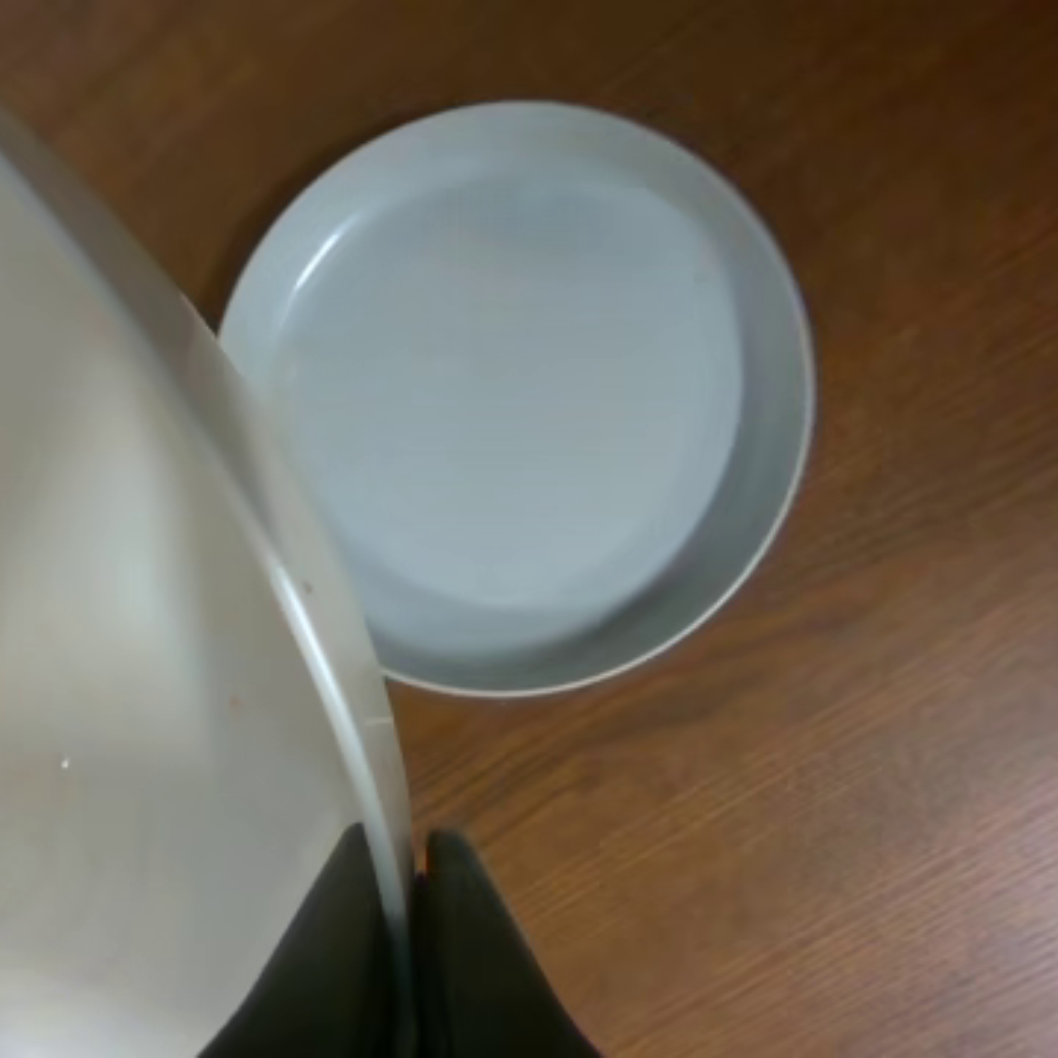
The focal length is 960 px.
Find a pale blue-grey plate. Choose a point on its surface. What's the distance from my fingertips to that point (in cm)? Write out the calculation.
Where the fingertips would meet: at (400, 875), depth ≈ 9.5 cm
Pale blue-grey plate: at (515, 398), depth ≈ 31.7 cm
Ahead = object depth - fingertip depth = 31.7 - 9.5 = 22.2 cm
Right of the fingertips ≈ 3.8 cm
Down from the fingertips ≈ -7.7 cm
Distance = sqrt(ahead^2 + right^2 + down^2) = sqrt(22.2^2 + 3.8^2 + (-7.7)^2) = 23.8 cm
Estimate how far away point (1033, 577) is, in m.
0.284
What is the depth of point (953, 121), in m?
0.302
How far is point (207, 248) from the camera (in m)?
0.352
